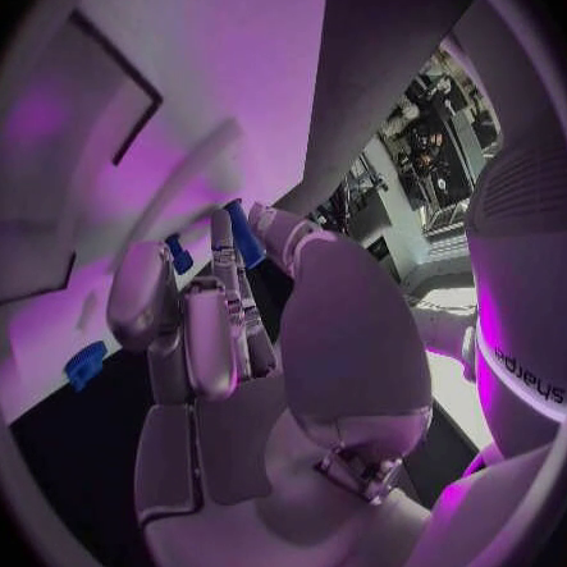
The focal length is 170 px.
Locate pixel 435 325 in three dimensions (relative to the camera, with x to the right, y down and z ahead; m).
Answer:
(0.387, 0.090, 0.333)

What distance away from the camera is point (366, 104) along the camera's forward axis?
127mm

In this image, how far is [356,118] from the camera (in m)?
0.146

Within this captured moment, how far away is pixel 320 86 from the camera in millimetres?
77

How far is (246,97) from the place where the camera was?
57mm

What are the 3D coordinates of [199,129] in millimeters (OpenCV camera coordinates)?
(-35, -50, 54)

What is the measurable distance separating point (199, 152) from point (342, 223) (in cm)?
72.4

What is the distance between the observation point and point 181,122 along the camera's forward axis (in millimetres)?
46

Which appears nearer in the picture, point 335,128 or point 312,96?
point 312,96

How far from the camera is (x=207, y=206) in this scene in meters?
0.104

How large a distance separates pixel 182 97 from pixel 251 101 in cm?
3.4

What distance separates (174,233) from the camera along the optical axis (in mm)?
98

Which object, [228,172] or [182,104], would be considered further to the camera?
[228,172]

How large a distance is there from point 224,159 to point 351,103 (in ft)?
0.404

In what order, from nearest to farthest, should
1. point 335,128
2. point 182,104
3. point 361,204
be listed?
point 182,104 < point 335,128 < point 361,204

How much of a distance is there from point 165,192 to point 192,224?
0.134 feet

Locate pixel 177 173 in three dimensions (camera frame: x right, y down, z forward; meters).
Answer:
(-0.049, -0.040, 0.063)

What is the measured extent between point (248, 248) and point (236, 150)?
5.7 centimetres

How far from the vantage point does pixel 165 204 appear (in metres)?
0.071

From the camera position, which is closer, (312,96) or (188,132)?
(188,132)

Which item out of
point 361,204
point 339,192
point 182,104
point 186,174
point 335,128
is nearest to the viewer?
point 182,104

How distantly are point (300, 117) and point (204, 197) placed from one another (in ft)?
0.249

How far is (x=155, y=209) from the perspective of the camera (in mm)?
69
